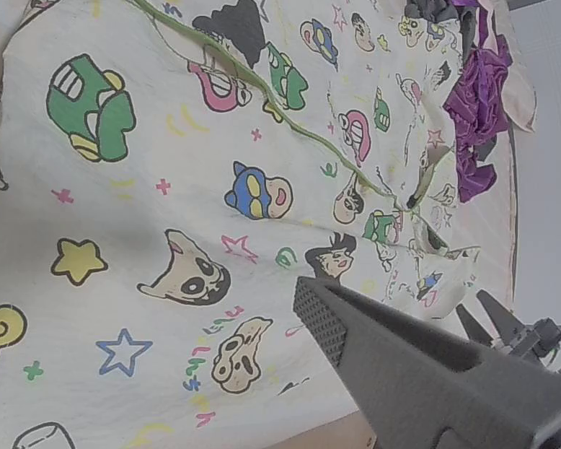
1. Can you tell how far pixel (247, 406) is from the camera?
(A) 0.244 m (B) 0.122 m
(A) 0.244 m
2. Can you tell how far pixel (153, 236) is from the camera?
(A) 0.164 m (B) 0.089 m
(A) 0.164 m
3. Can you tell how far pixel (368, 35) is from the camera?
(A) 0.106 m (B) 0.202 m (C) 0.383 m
(C) 0.383 m
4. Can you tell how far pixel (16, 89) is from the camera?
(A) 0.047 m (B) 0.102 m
(B) 0.102 m
